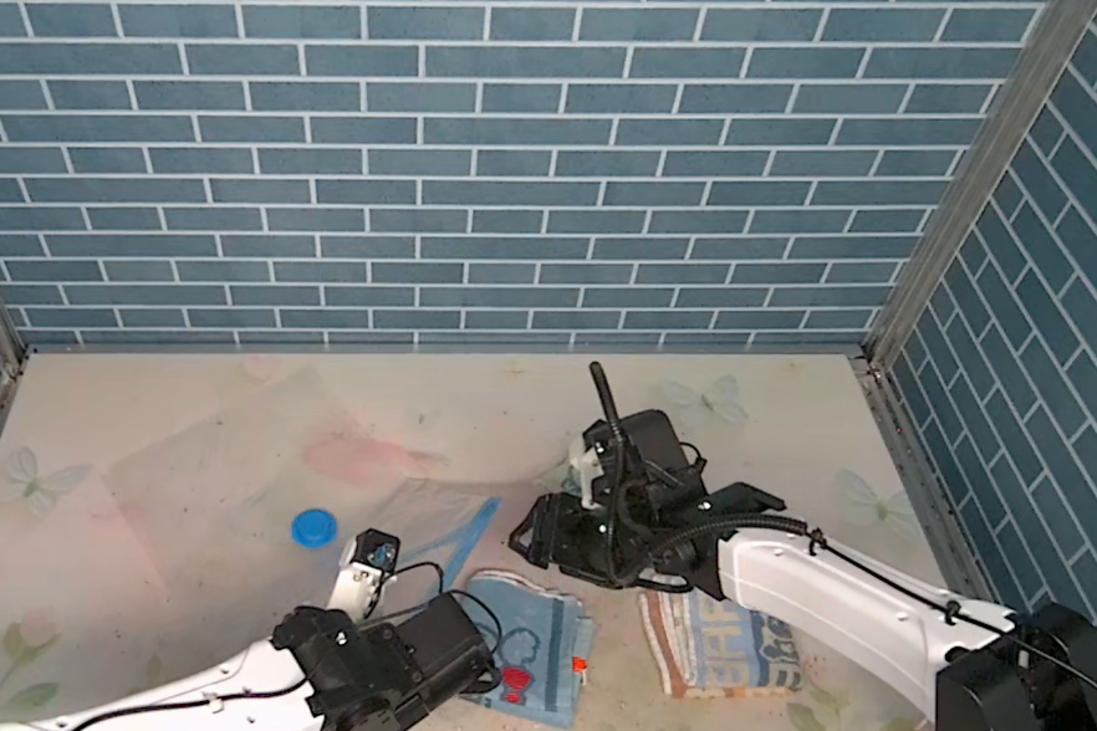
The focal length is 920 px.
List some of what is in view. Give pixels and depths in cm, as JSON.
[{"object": "blue cartoon folded towel", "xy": [541, 639], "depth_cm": 94.6}, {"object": "clear vacuum bag blue zip", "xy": [245, 522], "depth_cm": 106.7}]
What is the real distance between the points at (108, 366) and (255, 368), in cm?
19.8
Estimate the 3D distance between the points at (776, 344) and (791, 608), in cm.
76.6
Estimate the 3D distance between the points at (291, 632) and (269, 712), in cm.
6.0
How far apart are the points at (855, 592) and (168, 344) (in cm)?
96.5
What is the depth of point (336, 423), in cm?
115.8
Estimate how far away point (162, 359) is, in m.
1.23
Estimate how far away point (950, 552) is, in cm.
109.0
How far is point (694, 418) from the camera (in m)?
1.17
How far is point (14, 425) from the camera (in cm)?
115.5
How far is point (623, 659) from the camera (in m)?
0.95
